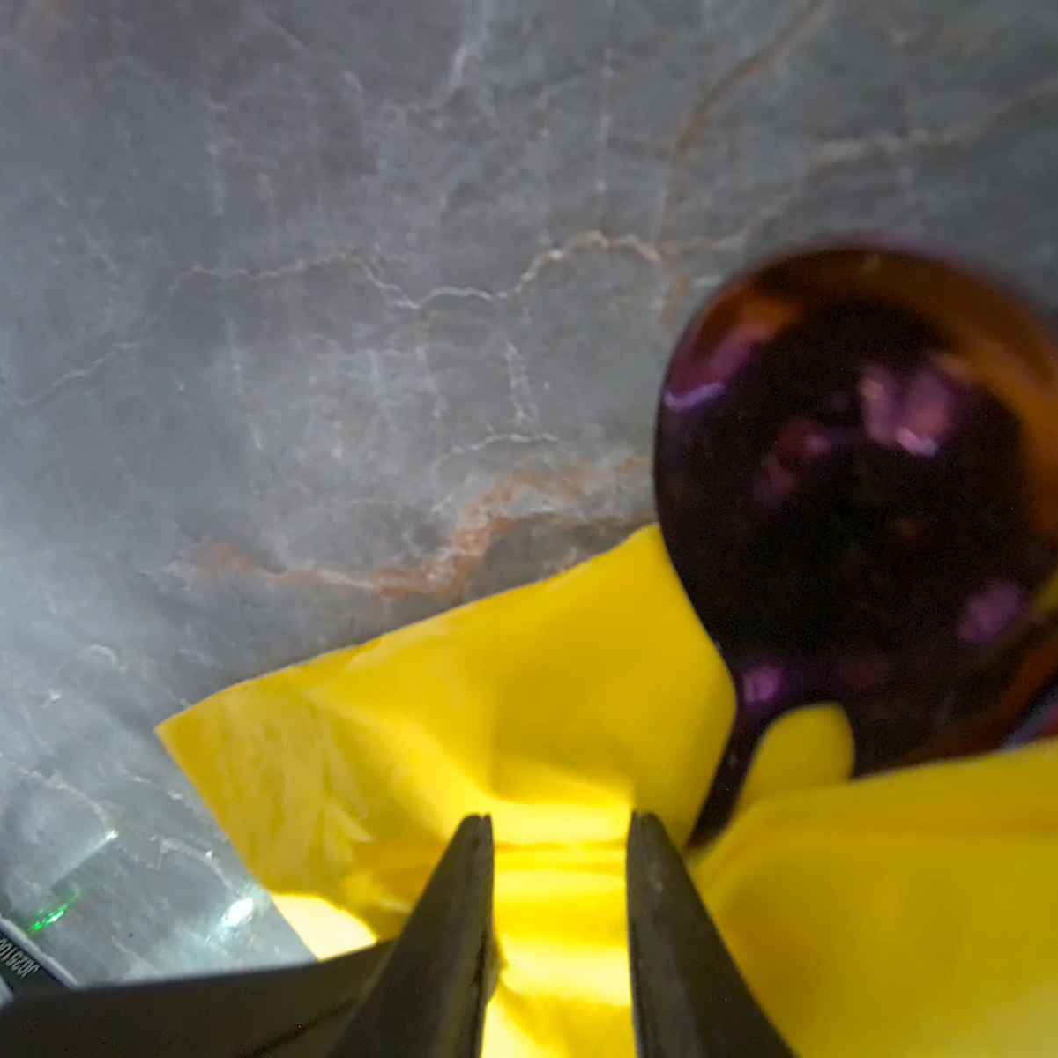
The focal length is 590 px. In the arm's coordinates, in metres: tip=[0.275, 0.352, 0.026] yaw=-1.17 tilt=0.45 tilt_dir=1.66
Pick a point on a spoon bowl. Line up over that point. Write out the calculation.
Spoon bowl: at (868, 459)
Spot straight below the gripper: (570, 811)
Error right in the image ≈ 0.036 m
Error up in the image ≈ 0.062 m
Image right, in the arm's axes = (cos(yaw), sin(yaw)) = (cos(-1.17), sin(-1.17)) = (0.390, -0.921)
Image up, in the arm's axes = (-sin(yaw), cos(yaw)) = (0.921, 0.390)
Move = error right × image right + error up × image up = 0.036 × (0.390, -0.921) + 0.062 × (0.921, 0.390) = (0.071, -0.009) m
New position = tip + move = (0.275, 0.352) + (0.071, -0.009) = (0.346, 0.343) m
Length of the move = √(0.071² + (-0.009)²) = 0.072 m
Lined up before moving (within 0.02 m)? 0.072 ≥ 0.02, so no
